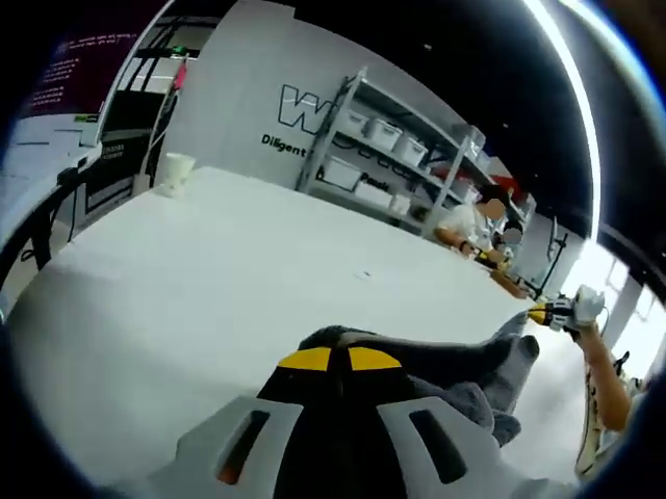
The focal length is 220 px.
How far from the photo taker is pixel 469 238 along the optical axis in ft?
4.406

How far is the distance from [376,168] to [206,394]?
9.430ft

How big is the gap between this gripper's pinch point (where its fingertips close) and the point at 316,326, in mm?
121

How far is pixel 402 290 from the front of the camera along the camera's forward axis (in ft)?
1.390

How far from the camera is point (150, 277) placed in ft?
0.577

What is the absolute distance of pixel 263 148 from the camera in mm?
2183

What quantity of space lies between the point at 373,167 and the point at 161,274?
2779mm

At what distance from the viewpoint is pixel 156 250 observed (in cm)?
21.5

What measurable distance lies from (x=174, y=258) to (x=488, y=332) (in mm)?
609

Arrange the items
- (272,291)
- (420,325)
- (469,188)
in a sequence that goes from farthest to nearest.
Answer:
(469,188) → (420,325) → (272,291)

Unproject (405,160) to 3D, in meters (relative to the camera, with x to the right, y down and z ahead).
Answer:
(0.694, -0.903, 2.049)

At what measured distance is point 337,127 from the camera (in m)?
1.722

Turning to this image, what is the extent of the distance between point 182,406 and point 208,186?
566mm

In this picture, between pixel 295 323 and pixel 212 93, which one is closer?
pixel 295 323

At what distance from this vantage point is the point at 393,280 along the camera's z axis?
456 mm

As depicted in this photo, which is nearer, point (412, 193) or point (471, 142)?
point (471, 142)

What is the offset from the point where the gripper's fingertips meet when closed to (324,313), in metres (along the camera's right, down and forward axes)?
(-0.013, 0.029, 0.140)

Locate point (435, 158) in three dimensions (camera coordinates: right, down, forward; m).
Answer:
(1.436, -1.325, 2.805)

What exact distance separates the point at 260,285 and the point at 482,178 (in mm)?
3465

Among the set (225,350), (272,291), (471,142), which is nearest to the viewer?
(225,350)

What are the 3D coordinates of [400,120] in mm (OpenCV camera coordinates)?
(780, -1600, 2320)

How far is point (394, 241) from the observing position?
2.609ft

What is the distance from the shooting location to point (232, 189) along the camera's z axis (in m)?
0.571

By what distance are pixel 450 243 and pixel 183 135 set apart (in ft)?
8.875

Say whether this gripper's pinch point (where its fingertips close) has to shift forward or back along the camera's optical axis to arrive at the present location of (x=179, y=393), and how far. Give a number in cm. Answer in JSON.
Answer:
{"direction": "back", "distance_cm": 2.4}

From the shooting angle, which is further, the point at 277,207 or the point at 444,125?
the point at 444,125

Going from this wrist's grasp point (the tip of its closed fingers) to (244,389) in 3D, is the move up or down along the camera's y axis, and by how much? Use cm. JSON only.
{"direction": "down", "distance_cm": 5.7}
